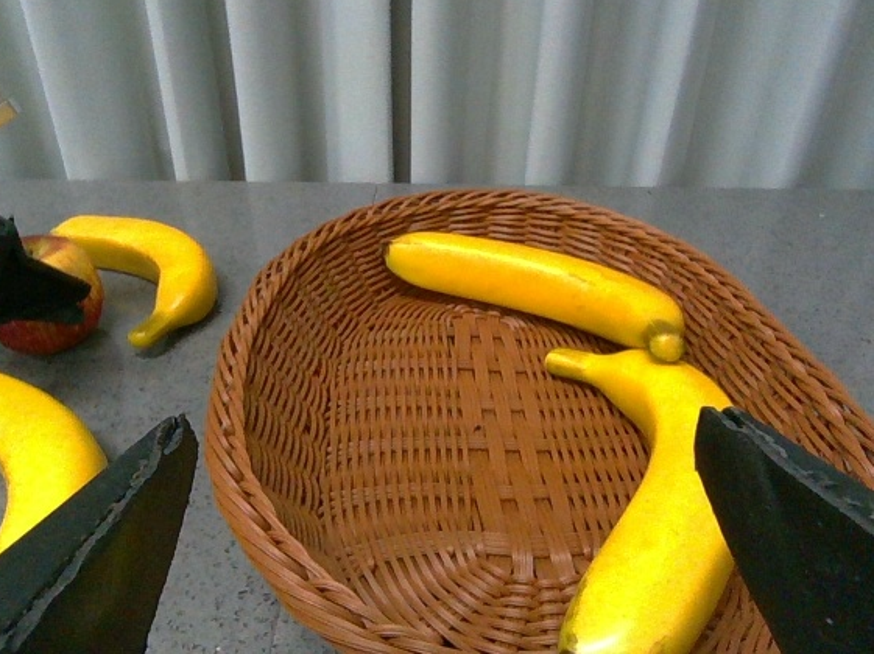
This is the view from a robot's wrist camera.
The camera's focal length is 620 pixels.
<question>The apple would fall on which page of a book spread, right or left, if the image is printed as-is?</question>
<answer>left</answer>
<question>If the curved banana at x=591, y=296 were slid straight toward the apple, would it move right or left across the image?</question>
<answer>left</answer>
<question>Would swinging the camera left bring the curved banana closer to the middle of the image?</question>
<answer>no</answer>
